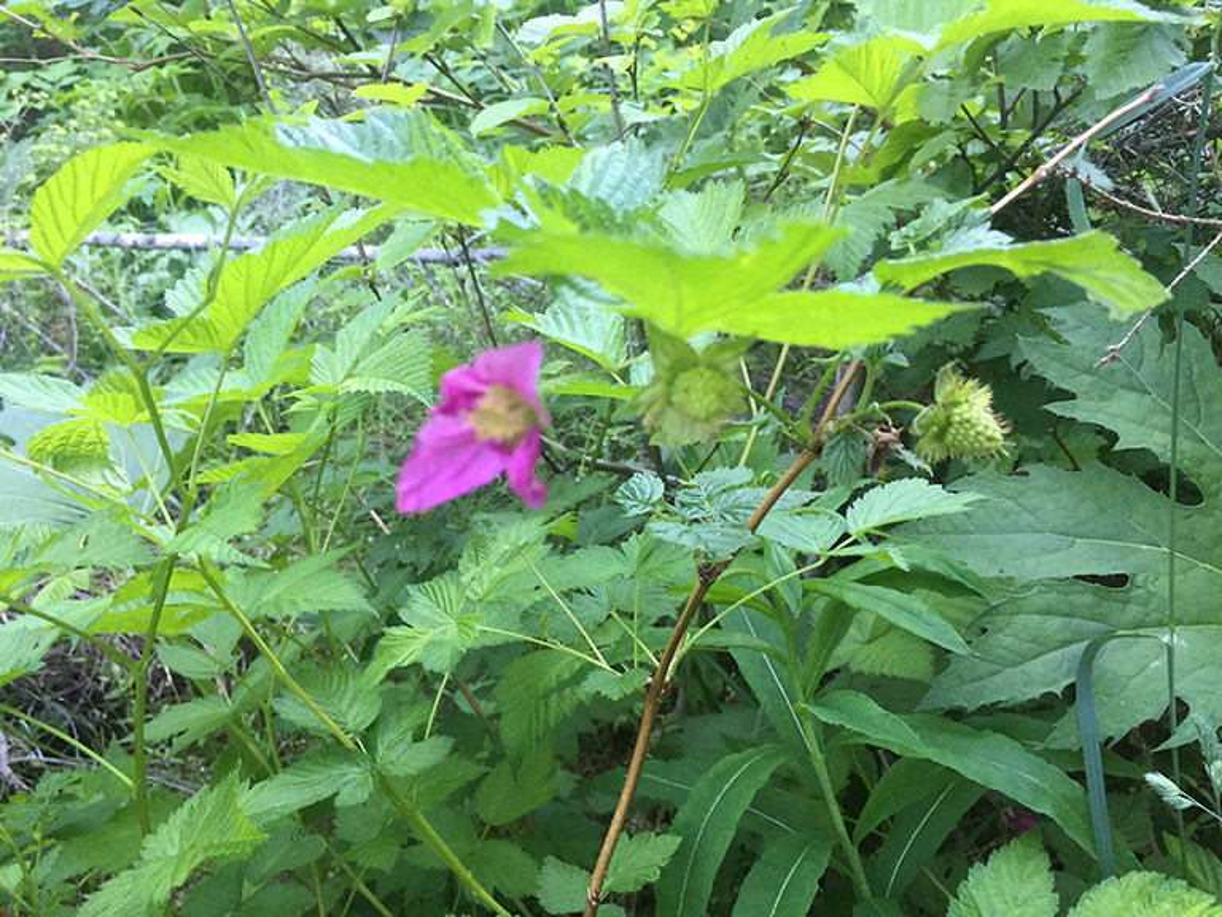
Does the spiky green fruit @ [960, 421] fall at a range of less than 60 centimeters from the camera?
Yes

Work out how far the thin green stem @ [1173, 451] is from the camera's viewpoint. Use centimeters.
Roughly 34.5 centimeters.

The magenta petal @ [446, 465] vs the spot at pixel [1132, 524], which is nearer the lens?
The magenta petal @ [446, 465], I think.

